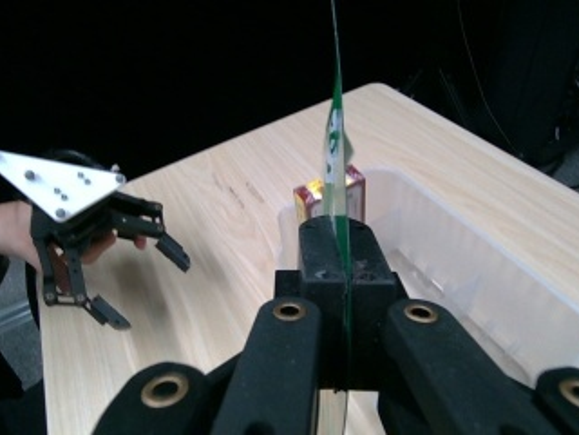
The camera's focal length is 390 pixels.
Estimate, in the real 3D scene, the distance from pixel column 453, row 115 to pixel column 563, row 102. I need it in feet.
1.2
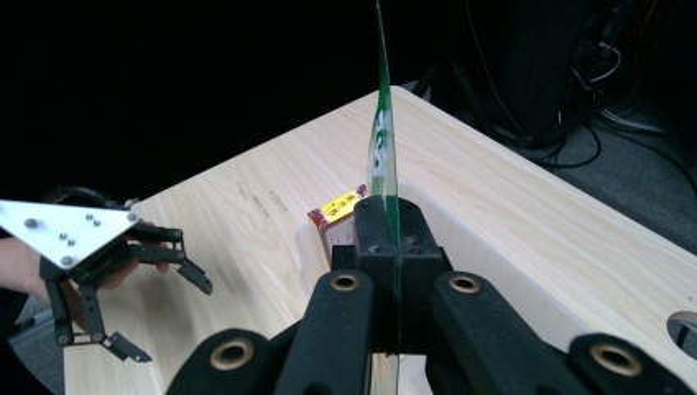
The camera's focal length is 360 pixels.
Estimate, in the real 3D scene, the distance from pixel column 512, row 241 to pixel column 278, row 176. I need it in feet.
1.1
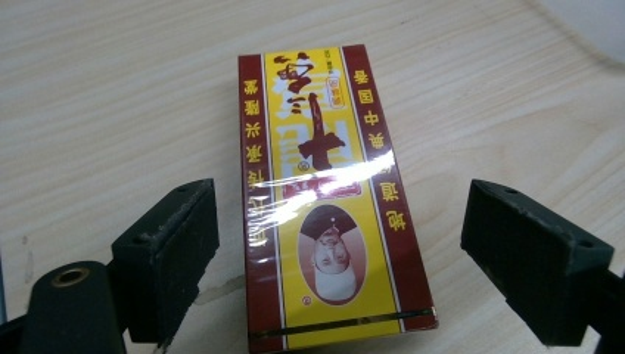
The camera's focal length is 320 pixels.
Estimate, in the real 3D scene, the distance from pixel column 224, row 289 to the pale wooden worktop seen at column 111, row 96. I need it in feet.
0.4
